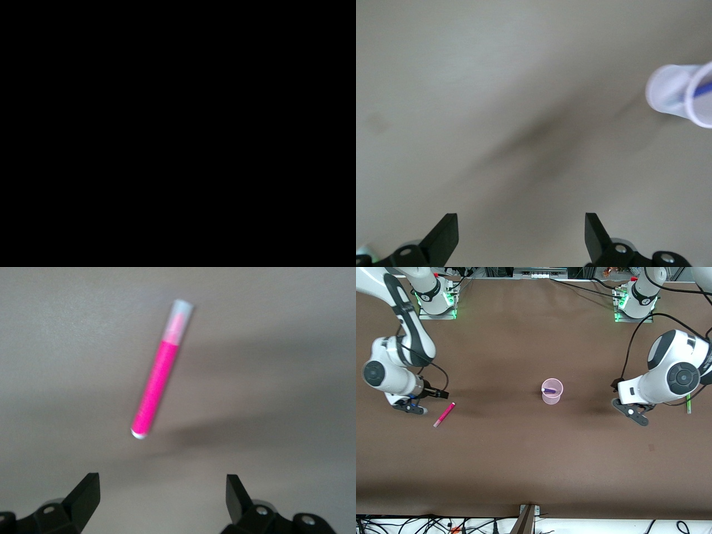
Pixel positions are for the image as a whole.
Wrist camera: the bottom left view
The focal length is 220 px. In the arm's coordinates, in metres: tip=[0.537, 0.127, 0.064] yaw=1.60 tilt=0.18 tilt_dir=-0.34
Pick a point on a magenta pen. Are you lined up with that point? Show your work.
Magenta pen: pixel (158, 375)
Where the gripper would land: (172, 438)
Error right in the picture ≈ -0.010 m
Error up in the picture ≈ 0.070 m
Picture right, in the arm's axes = (cos(yaw), sin(yaw)) = (cos(1.60), sin(1.60)) = (-0.029, 1.000)
Picture up, in the arm's axes = (-sin(yaw), cos(yaw)) = (-1.000, -0.029)
Move = error right × picture right + error up × picture up = -0.010 × (-0.029, 1.000) + 0.070 × (-1.000, -0.029) = (-0.070, -0.012) m
Target = tip + move = (0.537, 0.127) + (-0.070, -0.012) = (0.467, 0.115) m
Distance to move = √((-0.070)² + (-0.012)²) = 0.071 m
Lined up (within 0.02 m)? 0.071 ≥ 0.02, so no
